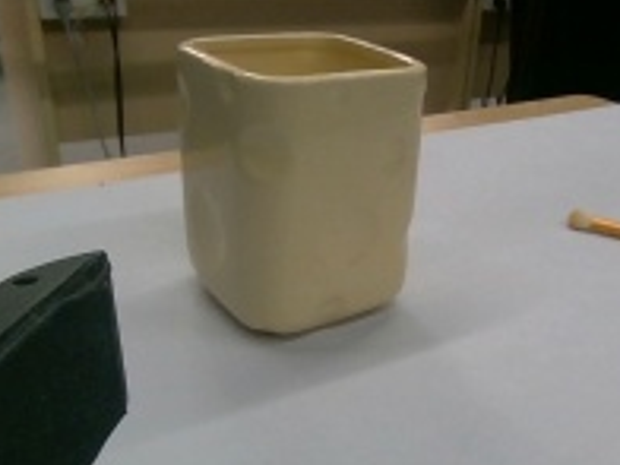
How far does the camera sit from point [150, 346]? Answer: approximately 0.290 metres
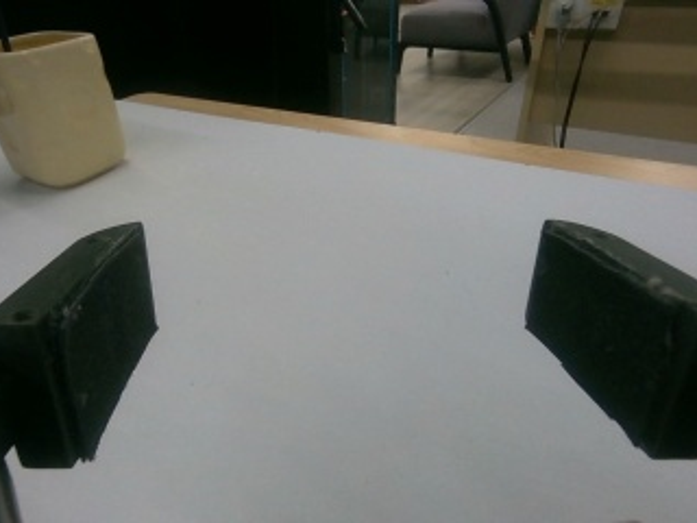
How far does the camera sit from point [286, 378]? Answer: approximately 0.212 metres
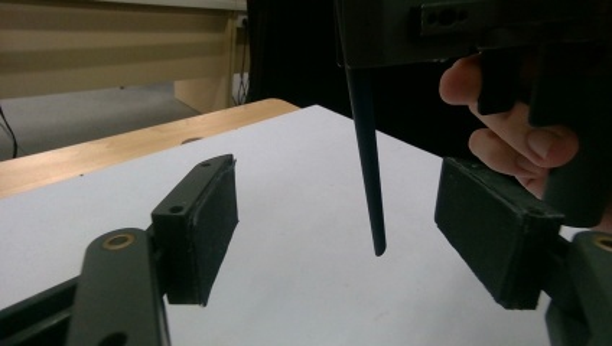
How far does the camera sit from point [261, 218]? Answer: approximately 0.299 metres
